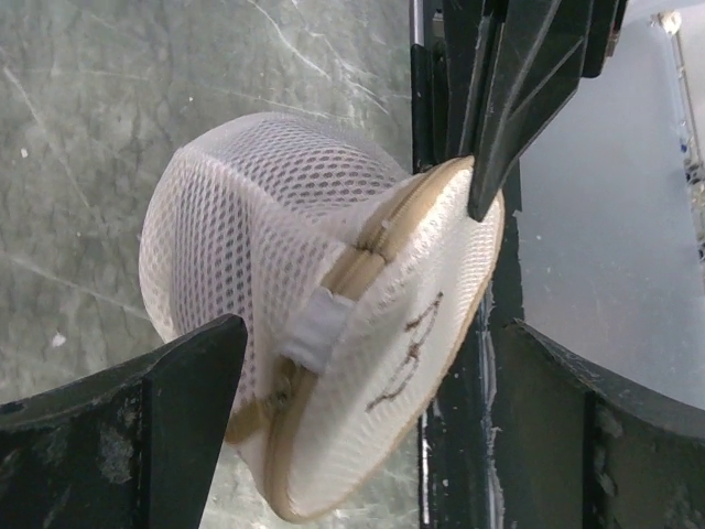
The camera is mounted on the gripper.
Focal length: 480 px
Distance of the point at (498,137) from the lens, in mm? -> 163
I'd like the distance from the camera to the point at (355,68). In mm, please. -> 381
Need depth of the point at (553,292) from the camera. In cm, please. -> 44.6
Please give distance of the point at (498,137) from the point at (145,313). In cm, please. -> 20.7
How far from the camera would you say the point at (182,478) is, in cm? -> 10.7
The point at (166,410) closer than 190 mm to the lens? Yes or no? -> yes
